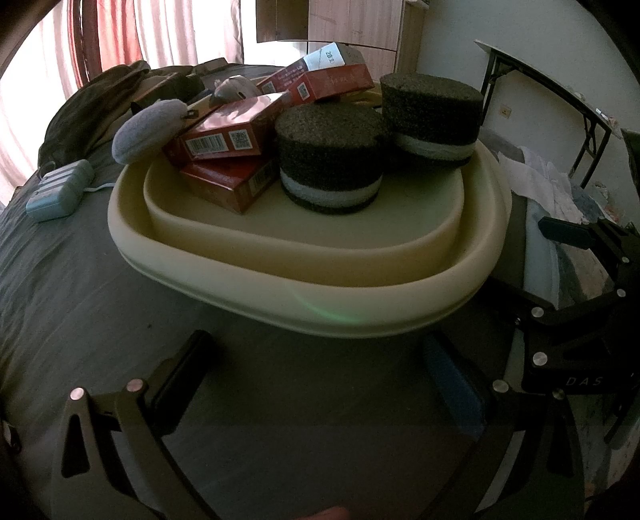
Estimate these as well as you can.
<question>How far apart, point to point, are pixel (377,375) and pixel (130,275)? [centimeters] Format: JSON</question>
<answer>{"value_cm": 16.5}</answer>
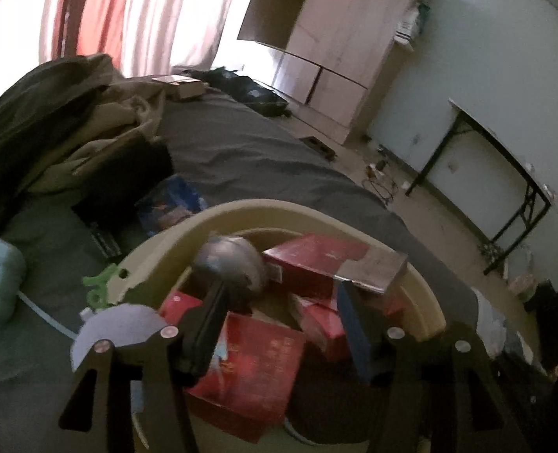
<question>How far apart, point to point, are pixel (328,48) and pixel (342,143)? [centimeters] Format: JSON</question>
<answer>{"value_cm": 70.4}</answer>
